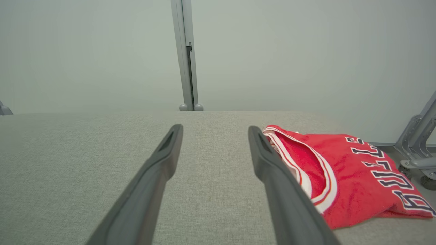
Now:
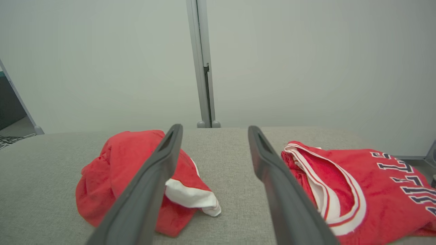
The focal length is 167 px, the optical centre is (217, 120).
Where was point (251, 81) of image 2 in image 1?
[235, 64]
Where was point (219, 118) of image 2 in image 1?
[202, 100]
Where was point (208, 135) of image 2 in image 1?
[187, 118]
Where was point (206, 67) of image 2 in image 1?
[189, 46]
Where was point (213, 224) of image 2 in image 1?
[184, 207]
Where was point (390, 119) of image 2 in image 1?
[367, 108]
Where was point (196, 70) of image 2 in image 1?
[178, 49]
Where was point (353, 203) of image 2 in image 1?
[325, 186]
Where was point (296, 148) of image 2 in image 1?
[274, 132]
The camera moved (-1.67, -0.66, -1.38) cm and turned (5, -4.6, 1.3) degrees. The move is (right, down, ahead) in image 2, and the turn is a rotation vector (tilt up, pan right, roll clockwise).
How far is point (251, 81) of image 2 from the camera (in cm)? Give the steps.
Match in image 1: (235, 64)
Lens distortion: small
With the camera's turn undone = (235, 64) rotated by (-5, 4.6, -1.3) degrees = (247, 79)
Shift in x = 247 - 251 = -4 px, too small to triangulate
Estimated depth ≈ 66.8 cm
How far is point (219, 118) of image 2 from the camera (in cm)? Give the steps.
Match in image 1: (202, 100)
Lens distortion: small
With the camera's turn undone = (202, 100) rotated by (-5, 4.6, -1.3) degrees = (215, 115)
Shift in x = 215 - 219 = -4 px, too small to triangulate
Estimated depth ≈ 76.1 cm
